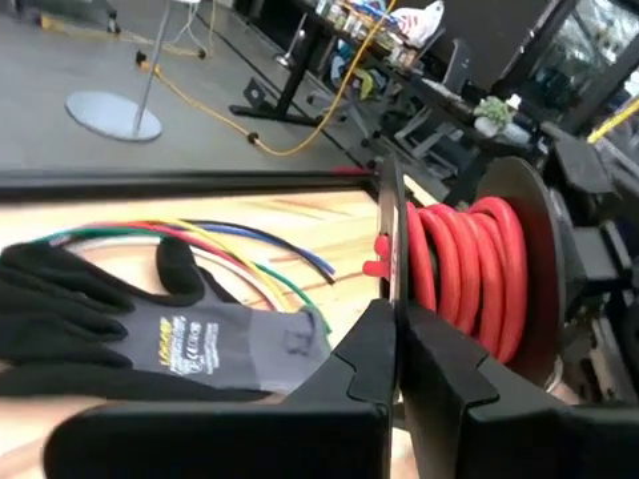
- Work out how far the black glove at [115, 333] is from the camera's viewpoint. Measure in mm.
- 274 mm
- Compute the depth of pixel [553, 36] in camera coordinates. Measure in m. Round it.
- 2.94 m
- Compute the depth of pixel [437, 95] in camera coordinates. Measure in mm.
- 1935 mm
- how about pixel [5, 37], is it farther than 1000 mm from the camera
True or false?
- true
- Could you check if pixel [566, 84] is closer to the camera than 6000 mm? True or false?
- true
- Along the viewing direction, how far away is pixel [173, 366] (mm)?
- 281 mm
